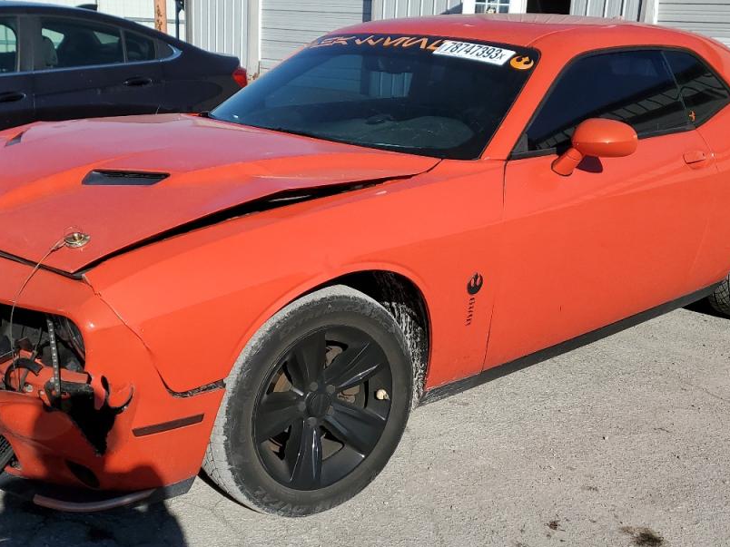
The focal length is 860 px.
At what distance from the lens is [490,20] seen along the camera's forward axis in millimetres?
3871

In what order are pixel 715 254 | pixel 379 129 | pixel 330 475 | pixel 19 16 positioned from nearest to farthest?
pixel 330 475
pixel 379 129
pixel 715 254
pixel 19 16

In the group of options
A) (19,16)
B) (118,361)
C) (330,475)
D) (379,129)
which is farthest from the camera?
(19,16)

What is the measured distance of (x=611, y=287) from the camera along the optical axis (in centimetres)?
354

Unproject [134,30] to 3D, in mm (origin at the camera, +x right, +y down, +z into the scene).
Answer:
(-1723, -1821, 6447)

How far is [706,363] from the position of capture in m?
4.21

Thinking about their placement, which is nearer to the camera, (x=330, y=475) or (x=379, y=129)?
(x=330, y=475)

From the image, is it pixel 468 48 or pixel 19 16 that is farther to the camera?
pixel 19 16

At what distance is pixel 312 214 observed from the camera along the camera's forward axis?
8.45 feet

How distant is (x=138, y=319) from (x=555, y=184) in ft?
5.56

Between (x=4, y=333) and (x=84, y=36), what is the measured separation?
4.37 m

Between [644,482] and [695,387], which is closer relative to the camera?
[644,482]

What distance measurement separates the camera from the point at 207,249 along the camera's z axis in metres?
2.32

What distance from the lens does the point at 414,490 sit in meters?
2.97

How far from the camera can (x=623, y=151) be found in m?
3.07

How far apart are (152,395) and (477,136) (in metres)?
1.56

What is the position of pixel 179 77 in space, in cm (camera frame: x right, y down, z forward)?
(-141, -149, 654)

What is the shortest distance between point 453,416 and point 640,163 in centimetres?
129

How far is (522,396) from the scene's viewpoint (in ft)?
12.4

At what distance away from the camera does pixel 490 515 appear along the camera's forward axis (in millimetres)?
2843

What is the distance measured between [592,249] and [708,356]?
4.43ft

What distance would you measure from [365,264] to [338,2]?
13.0m

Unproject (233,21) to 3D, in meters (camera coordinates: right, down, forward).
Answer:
(-2.54, -4.89, 16.69)
